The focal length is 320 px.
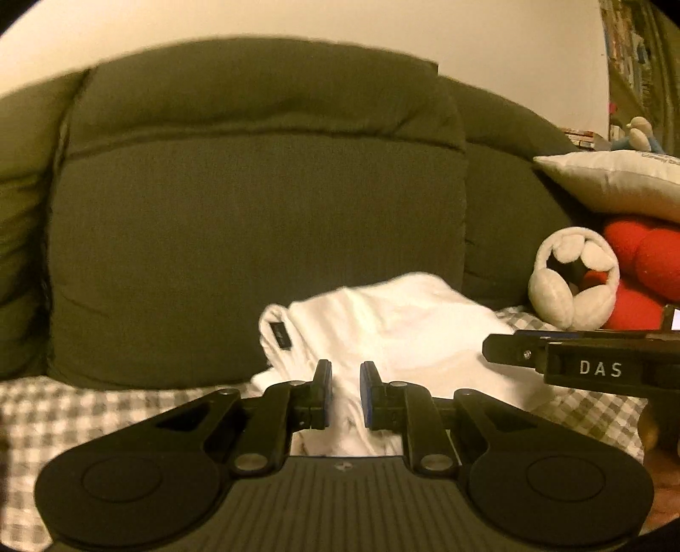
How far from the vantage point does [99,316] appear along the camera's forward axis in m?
0.237

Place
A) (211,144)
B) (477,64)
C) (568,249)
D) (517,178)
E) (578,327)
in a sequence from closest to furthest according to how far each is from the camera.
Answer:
1. (211,144)
2. (578,327)
3. (568,249)
4. (517,178)
5. (477,64)

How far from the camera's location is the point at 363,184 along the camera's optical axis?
317 millimetres

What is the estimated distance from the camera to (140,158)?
25.4cm

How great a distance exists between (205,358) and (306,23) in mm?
571

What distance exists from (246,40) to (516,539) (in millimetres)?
460

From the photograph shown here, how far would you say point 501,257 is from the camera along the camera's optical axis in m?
0.441

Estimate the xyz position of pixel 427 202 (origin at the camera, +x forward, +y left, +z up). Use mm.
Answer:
(347, -98, 106)

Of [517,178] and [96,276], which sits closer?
[96,276]

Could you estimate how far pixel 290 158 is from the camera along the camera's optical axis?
29.4cm

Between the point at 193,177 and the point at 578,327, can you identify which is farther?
the point at 578,327

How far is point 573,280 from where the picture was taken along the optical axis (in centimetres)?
45.8

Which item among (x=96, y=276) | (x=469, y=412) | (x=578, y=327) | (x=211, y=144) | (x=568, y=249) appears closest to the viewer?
(x=469, y=412)

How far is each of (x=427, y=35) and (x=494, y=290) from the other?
1.977 feet

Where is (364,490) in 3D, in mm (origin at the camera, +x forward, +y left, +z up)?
(53, -4, -39)

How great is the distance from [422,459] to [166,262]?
0.893 ft

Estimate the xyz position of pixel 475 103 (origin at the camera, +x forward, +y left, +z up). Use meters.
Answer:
(0.441, -0.230, 0.330)

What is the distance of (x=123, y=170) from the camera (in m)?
0.249

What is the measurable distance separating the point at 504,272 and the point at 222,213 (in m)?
0.404

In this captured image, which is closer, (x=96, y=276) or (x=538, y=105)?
(x=96, y=276)

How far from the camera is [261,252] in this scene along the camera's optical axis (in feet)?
0.927

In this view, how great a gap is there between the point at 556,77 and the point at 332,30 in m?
0.870

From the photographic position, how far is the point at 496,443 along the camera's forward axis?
0.063 metres
